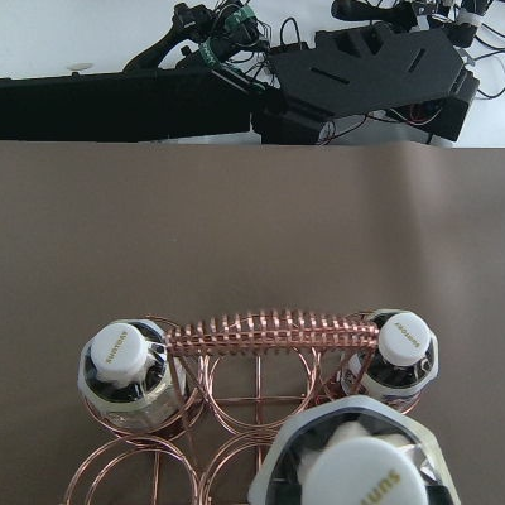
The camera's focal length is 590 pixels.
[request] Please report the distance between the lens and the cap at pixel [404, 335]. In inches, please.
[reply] 16in
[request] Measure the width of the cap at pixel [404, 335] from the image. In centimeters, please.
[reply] 4cm
